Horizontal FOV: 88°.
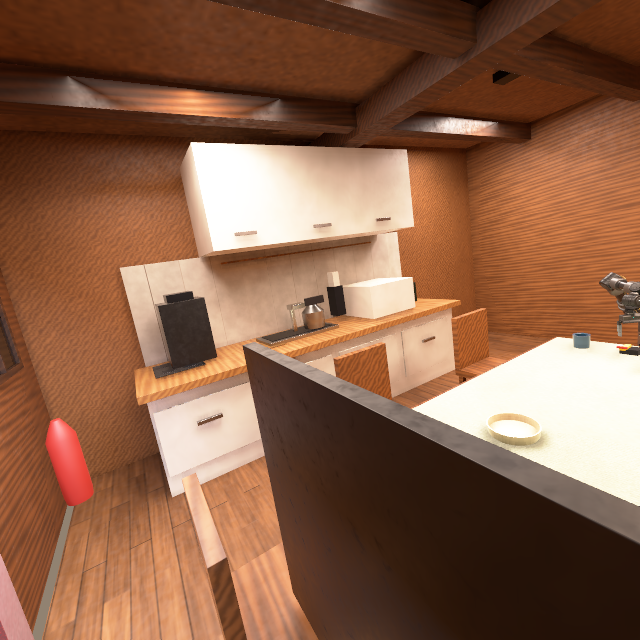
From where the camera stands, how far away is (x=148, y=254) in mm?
3113

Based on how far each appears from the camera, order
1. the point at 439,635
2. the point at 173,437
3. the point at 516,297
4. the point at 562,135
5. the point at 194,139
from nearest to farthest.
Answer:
the point at 439,635 < the point at 173,437 < the point at 194,139 < the point at 562,135 < the point at 516,297

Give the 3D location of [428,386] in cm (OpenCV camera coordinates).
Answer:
(127.5, 78.2, 385.7)

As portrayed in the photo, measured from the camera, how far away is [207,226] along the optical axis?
8.950 ft

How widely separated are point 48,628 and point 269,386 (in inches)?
83.67

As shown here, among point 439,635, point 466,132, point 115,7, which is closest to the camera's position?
point 439,635

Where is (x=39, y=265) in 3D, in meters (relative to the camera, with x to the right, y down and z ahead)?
(-2.325, -0.452, 2.719)

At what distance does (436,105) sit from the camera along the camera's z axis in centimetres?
336.9

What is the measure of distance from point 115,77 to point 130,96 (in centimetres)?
12.0

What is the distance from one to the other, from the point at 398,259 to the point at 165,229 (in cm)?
299.1

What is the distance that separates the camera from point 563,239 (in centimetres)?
437.0

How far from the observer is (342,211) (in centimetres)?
334.2

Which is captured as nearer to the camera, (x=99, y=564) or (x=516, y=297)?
(x=99, y=564)

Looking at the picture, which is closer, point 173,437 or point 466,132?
point 173,437

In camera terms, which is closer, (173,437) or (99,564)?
(99,564)

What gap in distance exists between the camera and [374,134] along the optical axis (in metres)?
3.111

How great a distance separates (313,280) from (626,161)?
12.352 feet

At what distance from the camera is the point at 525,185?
4614 mm

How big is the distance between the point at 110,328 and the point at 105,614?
210.4 centimetres

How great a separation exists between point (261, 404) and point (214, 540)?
1.232 feet

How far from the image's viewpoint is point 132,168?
299.0 centimetres

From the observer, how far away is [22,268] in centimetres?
266.7

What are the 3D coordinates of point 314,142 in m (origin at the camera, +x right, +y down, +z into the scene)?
(-0.061, -1.974, 3.648)
